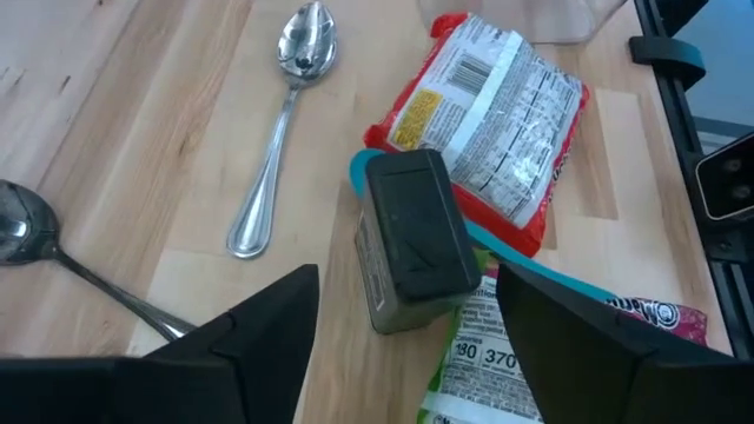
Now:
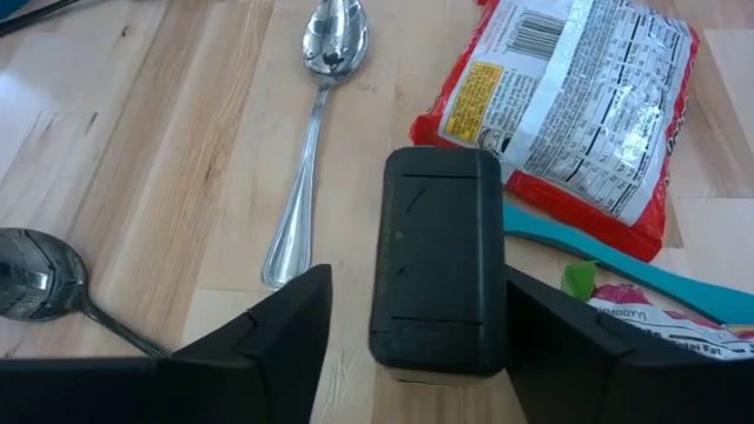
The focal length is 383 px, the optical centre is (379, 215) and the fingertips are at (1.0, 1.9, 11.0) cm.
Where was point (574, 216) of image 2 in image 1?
[481, 217]
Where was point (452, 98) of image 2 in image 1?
[401, 114]
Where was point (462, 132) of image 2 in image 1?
[405, 142]
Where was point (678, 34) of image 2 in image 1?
[571, 90]
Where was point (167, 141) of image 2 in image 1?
[143, 114]
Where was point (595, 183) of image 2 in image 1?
[499, 194]
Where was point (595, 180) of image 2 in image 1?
[499, 192]
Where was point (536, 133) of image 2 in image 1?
[460, 151]
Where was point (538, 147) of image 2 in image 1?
[461, 162]
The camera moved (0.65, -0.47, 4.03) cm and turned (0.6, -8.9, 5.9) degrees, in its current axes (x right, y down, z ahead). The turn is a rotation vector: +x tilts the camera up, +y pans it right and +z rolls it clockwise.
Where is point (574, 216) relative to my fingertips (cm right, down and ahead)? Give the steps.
In image 1: (481, 217)
Lens distortion: small
Without the rotation = (481, 217) rotated by (-0.6, 8.9, -5.9) degrees = (548, 207)
Parallax in x = 548 − 574 = -26 px
Pixels from centre = 548 − 379 = 169 px
Depth = (focal length × move right − pixels from centre × move ahead) / parallax = (383 × 0.65 − 169 × 4.03) / (-26) = (248.95 − 681.07) / (-26) = -432.12 / (-26) = 16.6 cm
Right of the camera = (x − centre x) × depth / focal length = (574 − 379) × 16.6 / 383 = 8.5 cm
Down from the camera = (y − centre y) × depth / focal length = (216 − 215) × 16.6 / 383 = 0.0 cm
Offset = (right, down, depth) − fingertips = (8.5, 0.0, 16.6) − (1.0, 1.9, 11.0) = (7.5, -1.9, 5.6) cm
Would the fingertips close on that exact spot? no
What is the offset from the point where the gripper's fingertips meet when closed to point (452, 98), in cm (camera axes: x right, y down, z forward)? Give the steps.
In image 1: (401, 114)
Lens distortion: small
Without the rotation = (401, 114) rotated by (-0.6, 8.9, -5.9) degrees = (451, 112)
Parallax in y = 112 − 98 = 14 px
Pixels from centre = 112 − 215 = -103 px
Depth = (focal length × move down − pixels from centre × move ahead) / parallax = (383 × (-0.47) − (-103) × 4.03) / 14 = (-180.01 − (-415.09)) / 14 = 235.08 / 14 = 16.8 cm
Right of the camera = (x − centre x) × depth / focal length = (452 − 379) × 16.8 / 383 = 3.2 cm
Down from the camera = (y − centre y) × depth / focal length = (98 − 215) × 16.8 / 383 = -5.1 cm
Offset = (right, down, depth) − fingertips = (3.2, -5.1, 16.8) − (1.0, 1.9, 11.0) = (2.2, -7.0, 5.8) cm
Would the fingertips close on that exact spot? no
